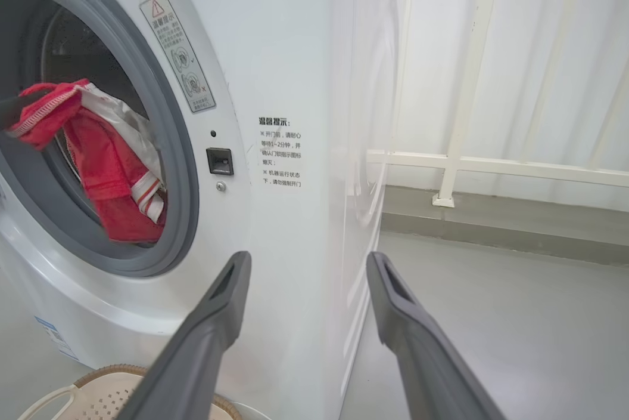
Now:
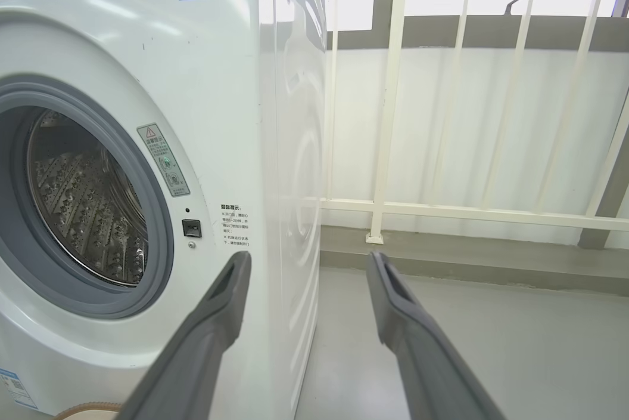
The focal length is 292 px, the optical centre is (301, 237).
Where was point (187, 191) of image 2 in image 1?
[212, 103]
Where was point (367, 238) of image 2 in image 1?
[435, 200]
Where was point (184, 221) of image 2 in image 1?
[209, 151]
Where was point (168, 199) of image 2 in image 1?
[187, 117]
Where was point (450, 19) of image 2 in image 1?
out of view
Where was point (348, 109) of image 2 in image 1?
[422, 39]
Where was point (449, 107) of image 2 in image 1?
[558, 34]
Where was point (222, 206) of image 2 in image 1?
[261, 120]
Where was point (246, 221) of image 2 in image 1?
[298, 146]
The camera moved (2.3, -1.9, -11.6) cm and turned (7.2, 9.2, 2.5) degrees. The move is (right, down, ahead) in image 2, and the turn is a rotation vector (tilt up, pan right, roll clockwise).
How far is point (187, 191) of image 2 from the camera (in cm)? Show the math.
In image 1: (212, 103)
Lens distortion: small
Corrected for the turn = (212, 103) rotated by (-7.2, -9.2, -2.5) degrees = (158, 143)
Disparity in y = 143 - 191 = -48 px
Pixels from centre = 143 - 237 = -94 px
Depth = (focal length × move down - pixels from centre × move ahead) / disparity = (292 × (-1.9) - (-94) × (-11.6)) / (-48) = (-554.8 - 1090.4) / (-48) = -1645.2 / (-48) = 34.3 cm
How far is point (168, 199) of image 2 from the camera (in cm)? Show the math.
In image 1: (187, 117)
Lens distortion: small
Corrected for the turn = (187, 117) rotated by (-7.2, -9.2, -2.5) degrees = (131, 157)
Disparity in y = 157 - 199 = -42 px
Pixels from centre = 157 - 237 = -80 px
Depth = (focal length × move down - pixels from centre × move ahead) / disparity = (292 × (-1.9) - (-80) × (-11.6)) / (-42) = (-554.8 - 928) / (-42) = -1482.8 / (-42) = 35.3 cm
